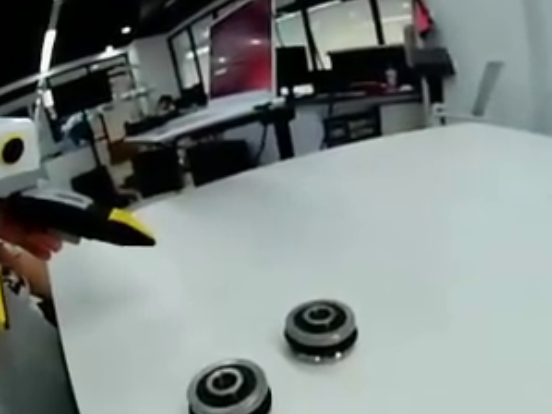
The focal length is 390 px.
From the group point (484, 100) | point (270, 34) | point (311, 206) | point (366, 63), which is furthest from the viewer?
point (366, 63)

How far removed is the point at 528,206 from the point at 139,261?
440mm

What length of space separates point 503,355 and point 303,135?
1.886m

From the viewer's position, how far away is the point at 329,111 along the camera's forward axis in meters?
2.035

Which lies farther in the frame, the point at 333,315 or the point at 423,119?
the point at 423,119

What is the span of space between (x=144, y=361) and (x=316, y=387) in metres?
0.118

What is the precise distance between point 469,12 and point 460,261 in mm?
2087

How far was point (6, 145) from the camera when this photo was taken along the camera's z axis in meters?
0.250

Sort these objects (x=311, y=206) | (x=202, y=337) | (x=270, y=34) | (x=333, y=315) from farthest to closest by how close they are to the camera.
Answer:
(x=270, y=34) > (x=311, y=206) > (x=202, y=337) > (x=333, y=315)

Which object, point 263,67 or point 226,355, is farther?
point 263,67

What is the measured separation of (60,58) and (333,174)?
4438mm

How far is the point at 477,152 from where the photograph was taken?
629mm

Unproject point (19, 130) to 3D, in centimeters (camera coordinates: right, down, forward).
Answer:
(-19.7, -7.5, 26.1)

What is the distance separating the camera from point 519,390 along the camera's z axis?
0.527 feet

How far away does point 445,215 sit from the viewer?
38.3 centimetres

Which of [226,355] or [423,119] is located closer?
[226,355]

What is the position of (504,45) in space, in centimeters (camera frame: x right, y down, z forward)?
(114.0, -90.4, 163.6)

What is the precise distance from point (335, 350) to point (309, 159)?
0.513m

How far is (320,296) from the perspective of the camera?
27.4 centimetres

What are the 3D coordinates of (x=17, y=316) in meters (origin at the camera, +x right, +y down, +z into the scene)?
(-0.219, 0.080, 0.270)

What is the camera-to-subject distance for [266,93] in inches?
28.06

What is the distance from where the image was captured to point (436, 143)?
28.24 inches

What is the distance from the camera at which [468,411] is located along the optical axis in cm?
15.7
